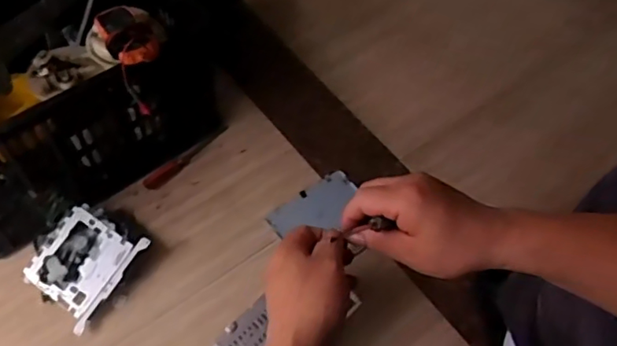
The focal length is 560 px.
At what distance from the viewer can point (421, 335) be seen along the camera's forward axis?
91.7 centimetres

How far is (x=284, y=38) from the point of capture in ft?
4.155

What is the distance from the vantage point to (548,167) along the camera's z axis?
118.4 centimetres

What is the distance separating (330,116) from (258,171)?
19.6 centimetres

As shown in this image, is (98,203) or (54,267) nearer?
(54,267)

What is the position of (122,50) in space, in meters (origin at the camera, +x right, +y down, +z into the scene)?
(-0.268, -0.176, 0.808)

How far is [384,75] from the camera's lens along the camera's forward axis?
1.236 metres

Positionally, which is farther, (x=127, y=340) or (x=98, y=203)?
(x=98, y=203)

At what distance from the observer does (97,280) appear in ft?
2.971

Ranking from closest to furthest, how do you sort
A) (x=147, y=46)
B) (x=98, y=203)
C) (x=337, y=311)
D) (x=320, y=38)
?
(x=337, y=311), (x=147, y=46), (x=98, y=203), (x=320, y=38)

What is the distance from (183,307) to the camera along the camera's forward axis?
35.71 inches

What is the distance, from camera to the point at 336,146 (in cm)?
110.3

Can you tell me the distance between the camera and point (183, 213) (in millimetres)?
1018

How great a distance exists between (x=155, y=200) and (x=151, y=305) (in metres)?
0.203

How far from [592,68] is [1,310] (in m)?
1.273

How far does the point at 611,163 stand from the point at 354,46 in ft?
2.000

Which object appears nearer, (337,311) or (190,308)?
(337,311)

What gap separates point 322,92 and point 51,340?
2.323 feet

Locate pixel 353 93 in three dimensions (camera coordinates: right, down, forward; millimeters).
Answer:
(97, -170, 1204)

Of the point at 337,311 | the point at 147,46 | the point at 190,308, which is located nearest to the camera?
the point at 337,311

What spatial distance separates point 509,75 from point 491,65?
0.044 meters

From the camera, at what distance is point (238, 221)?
1.021m

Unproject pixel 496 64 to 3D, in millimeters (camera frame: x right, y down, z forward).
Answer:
(418, -243, 1249)
